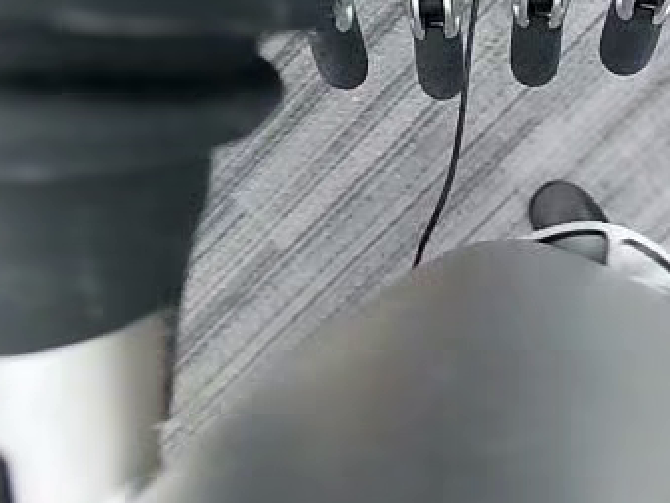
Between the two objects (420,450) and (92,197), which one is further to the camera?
(420,450)

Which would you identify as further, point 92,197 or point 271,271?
point 271,271

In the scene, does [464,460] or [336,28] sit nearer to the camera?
[464,460]

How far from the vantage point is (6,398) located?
0.217 ft

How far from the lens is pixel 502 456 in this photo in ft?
0.360

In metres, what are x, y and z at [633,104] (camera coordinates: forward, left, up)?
(0.572, -0.291, 0.144)

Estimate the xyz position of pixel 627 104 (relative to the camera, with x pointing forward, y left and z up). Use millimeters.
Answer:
(574, -286, 144)

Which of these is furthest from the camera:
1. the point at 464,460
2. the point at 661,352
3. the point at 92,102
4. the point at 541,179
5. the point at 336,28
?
the point at 541,179

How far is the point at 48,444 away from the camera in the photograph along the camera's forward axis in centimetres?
7.1

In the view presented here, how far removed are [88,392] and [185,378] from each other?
644 millimetres

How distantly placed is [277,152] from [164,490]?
1.848ft

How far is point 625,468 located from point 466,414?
0.030 meters

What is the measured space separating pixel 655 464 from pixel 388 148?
534 mm

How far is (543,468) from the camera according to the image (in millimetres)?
107

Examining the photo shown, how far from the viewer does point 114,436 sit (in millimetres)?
77

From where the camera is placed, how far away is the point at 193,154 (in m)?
0.065

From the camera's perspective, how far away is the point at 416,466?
0.108 metres

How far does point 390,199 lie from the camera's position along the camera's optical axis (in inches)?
24.78

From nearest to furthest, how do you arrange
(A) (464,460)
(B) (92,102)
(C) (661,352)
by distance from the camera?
1. (B) (92,102)
2. (A) (464,460)
3. (C) (661,352)

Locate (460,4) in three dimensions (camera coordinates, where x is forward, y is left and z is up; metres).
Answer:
(0.158, -0.033, 0.065)

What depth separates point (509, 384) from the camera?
5.03 inches
